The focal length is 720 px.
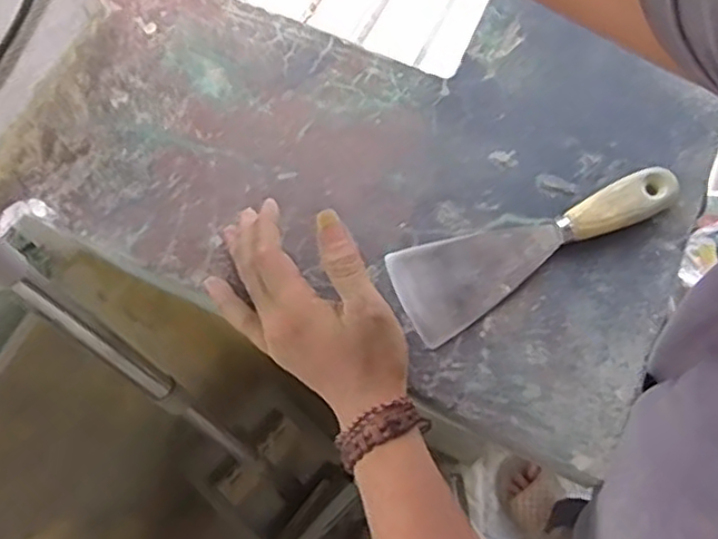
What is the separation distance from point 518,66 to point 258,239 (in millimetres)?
241

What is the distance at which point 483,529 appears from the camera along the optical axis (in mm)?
1297

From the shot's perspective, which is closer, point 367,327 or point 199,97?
point 367,327

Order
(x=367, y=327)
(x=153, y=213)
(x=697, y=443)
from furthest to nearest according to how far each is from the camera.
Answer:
(x=153, y=213) > (x=367, y=327) > (x=697, y=443)

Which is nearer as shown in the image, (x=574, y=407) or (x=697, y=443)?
(x=697, y=443)

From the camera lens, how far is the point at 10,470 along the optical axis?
732 millimetres

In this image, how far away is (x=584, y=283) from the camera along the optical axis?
18.63 inches

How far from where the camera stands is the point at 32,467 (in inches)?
30.54

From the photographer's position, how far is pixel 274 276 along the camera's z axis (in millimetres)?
435

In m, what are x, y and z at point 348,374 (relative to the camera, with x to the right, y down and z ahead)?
(-0.004, 0.060, 0.421)

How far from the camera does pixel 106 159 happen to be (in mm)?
518

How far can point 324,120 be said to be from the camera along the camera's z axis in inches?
20.42

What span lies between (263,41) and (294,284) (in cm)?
21.1

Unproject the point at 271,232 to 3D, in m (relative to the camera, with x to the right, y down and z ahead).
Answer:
(-0.052, -0.023, 0.444)

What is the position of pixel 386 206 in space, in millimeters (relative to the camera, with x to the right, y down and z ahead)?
(20, -44, 498)

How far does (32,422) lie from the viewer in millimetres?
738

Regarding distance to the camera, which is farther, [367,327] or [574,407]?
[574,407]

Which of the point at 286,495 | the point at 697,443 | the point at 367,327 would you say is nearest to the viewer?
the point at 697,443

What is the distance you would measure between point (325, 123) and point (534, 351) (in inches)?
8.54

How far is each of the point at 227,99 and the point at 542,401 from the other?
0.997ft

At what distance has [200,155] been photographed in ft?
1.685

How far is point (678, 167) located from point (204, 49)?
35.6 centimetres

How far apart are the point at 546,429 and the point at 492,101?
236mm
